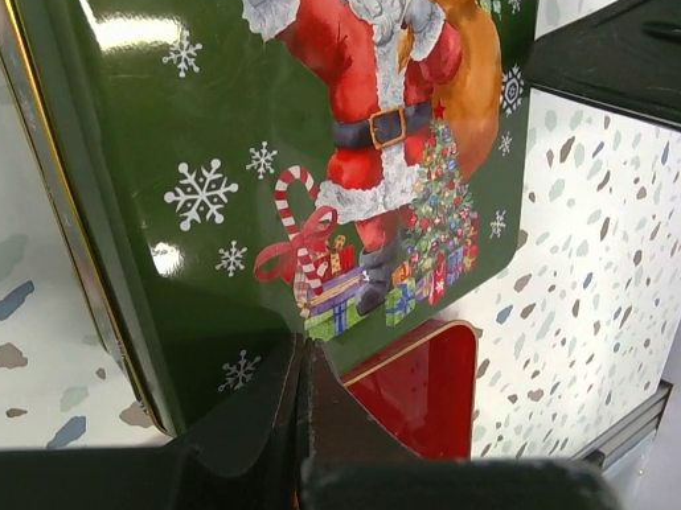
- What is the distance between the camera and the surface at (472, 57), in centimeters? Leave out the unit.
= 16.9
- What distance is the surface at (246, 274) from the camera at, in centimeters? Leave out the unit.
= 13.2
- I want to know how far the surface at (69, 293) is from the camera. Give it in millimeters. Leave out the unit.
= 174
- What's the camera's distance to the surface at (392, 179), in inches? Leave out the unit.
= 6.2
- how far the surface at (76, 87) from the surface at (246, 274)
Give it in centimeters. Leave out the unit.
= 5.7
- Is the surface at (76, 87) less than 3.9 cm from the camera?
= no
